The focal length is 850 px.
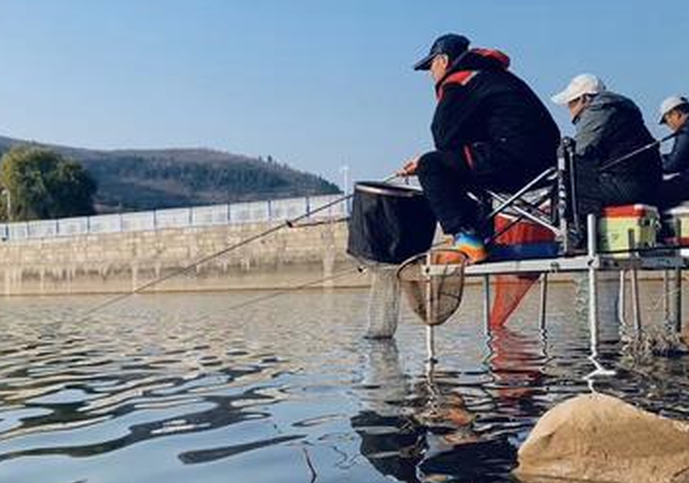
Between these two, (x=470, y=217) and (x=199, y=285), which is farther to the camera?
(x=199, y=285)

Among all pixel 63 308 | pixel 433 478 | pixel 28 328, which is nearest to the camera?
pixel 433 478

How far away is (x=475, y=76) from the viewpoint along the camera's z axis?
9334 millimetres

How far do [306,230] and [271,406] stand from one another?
139 feet

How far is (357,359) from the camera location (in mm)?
11335

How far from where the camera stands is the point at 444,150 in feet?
31.3

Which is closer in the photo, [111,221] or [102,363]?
[102,363]

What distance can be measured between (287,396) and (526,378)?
2479 mm

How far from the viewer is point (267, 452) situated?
5734 mm

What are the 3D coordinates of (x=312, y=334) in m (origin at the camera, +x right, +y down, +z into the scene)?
(-0.62, 1.76, 16.16)

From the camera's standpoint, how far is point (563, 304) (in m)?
25.6

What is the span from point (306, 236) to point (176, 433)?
4410cm

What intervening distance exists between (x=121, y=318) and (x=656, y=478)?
70.8ft

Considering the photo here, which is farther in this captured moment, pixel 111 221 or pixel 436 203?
pixel 111 221

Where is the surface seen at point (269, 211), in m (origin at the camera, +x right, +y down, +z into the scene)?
(-4.90, -1.94, 55.36)

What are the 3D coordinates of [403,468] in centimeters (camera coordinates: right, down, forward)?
(35, 136, 509)

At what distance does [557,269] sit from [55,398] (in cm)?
570

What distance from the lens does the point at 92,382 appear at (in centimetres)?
986

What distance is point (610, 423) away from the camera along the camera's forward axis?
4914 mm

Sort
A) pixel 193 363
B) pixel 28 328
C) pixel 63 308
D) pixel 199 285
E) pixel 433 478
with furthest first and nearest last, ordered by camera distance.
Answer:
pixel 199 285 → pixel 63 308 → pixel 28 328 → pixel 193 363 → pixel 433 478

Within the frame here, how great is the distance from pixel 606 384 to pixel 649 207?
8.88ft

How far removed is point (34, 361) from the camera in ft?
41.6

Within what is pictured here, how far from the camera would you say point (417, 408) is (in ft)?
23.6
